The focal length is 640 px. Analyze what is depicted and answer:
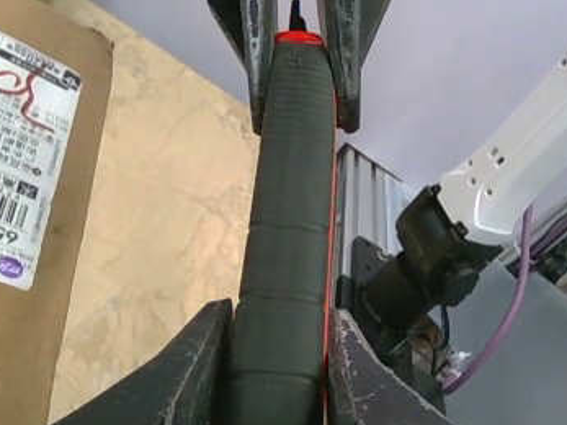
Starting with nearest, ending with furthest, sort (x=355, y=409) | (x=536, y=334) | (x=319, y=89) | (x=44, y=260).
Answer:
(x=355, y=409) → (x=319, y=89) → (x=44, y=260) → (x=536, y=334)

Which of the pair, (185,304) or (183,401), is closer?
(183,401)

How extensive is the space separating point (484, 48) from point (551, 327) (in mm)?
396

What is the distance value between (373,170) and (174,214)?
0.378m

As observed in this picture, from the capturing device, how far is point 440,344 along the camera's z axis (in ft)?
2.126

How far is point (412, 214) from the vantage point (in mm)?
579

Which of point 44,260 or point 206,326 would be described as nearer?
point 206,326

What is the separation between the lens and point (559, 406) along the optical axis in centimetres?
73.5

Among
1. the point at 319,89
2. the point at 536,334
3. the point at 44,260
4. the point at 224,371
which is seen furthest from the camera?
the point at 536,334

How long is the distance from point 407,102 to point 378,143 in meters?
0.071

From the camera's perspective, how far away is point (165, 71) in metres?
0.729

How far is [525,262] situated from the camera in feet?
1.752

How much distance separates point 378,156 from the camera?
87.8cm

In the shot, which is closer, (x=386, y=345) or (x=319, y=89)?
(x=319, y=89)

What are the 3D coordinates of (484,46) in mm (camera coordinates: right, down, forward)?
(248, -204, 772)

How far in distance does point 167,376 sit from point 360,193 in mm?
716

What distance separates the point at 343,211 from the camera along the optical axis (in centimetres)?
75.6

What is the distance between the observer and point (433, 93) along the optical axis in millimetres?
817

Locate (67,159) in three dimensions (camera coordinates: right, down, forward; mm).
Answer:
(-84, -21, 253)

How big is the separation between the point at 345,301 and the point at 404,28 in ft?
1.164

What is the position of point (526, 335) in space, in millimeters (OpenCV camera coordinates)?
(315, 160, 808)

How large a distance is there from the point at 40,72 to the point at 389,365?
423mm

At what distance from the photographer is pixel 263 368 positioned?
0.109 metres
